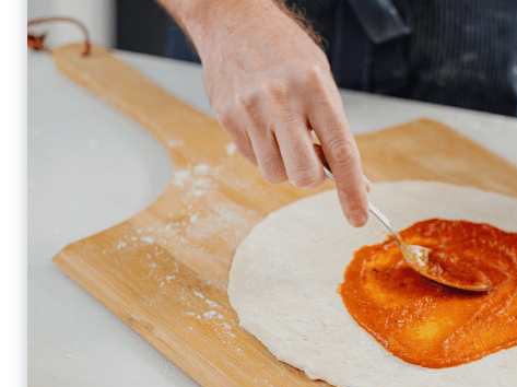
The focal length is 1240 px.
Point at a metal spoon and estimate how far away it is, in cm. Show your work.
Location: (415, 251)
Edge pixels: (315, 149), (485, 291)
Size in pixels = √((485 - 315)² + (291 - 149)²) = 222 px
Actual size ≈ 14.3 cm
Depth = focal length × actual size / size in pixels = 1240 × 14.3 / 222 = 79.9 cm
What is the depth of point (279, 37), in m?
0.726
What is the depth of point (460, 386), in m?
0.714
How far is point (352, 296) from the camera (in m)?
0.777
